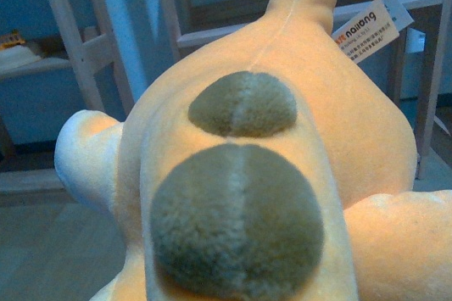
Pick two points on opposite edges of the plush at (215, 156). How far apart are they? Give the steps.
Actual size ≈ 15.1 cm
Endpoints: (56, 157), (415, 156)
Size in pixels = √((415 - 56)² + (157 - 156)²) = 359 px
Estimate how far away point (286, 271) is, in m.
0.063
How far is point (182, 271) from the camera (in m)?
0.063
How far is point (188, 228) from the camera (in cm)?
6.2
